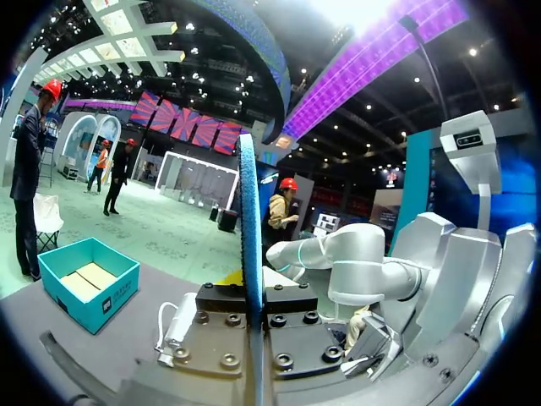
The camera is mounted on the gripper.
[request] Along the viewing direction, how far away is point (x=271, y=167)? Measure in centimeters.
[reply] 677.5 centimeters
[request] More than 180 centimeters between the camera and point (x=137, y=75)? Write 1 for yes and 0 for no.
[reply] 1
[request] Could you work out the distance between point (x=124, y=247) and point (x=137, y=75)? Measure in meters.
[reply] 6.325 meters
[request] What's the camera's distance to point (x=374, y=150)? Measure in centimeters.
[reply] 646.3 centimeters
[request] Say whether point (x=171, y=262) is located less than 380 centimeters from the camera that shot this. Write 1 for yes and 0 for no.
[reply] 1
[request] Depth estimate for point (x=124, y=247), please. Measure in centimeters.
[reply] 213.1 centimeters
